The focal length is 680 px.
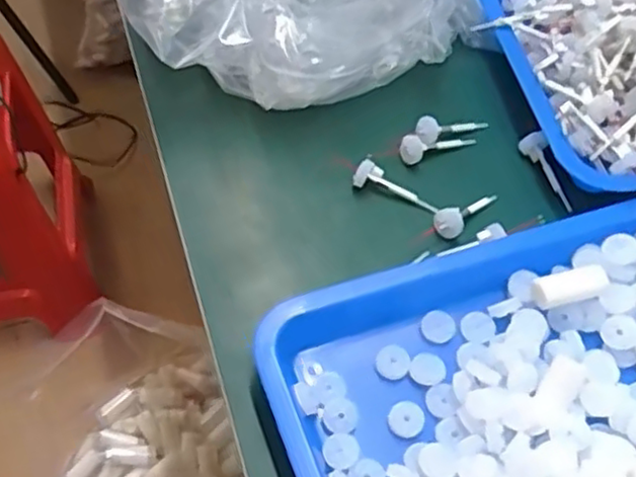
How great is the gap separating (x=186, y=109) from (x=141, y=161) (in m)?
1.048

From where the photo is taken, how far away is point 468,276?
453 mm

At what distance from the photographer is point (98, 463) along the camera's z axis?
70.4 cm

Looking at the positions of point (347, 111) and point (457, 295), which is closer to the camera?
point (457, 295)

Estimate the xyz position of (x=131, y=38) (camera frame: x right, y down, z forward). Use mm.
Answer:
(-146, -156, 526)

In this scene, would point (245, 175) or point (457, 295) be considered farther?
point (245, 175)

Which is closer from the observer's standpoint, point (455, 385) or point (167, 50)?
point (455, 385)

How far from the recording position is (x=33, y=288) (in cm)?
108.5

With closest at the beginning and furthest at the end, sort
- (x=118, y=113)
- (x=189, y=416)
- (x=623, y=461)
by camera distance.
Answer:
(x=623, y=461), (x=189, y=416), (x=118, y=113)

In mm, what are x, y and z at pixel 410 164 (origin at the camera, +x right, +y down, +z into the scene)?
(69, -55, 530)

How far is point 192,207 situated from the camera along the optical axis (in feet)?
1.640

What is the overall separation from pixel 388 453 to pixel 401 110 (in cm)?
26.4

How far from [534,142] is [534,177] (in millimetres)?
27

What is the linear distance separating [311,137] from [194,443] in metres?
0.359

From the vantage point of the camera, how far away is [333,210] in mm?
508

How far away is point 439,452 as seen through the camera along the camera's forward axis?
387 millimetres

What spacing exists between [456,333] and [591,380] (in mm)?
80

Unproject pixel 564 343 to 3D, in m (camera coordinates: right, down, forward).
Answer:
(0.148, 0.065, 0.430)

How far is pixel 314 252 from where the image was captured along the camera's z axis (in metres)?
0.487

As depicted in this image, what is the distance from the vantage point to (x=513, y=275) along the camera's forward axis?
46.0cm

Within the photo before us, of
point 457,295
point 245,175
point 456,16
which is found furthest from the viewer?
point 456,16

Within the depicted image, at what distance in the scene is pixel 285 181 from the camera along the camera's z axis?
0.521 m

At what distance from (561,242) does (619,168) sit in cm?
6.7
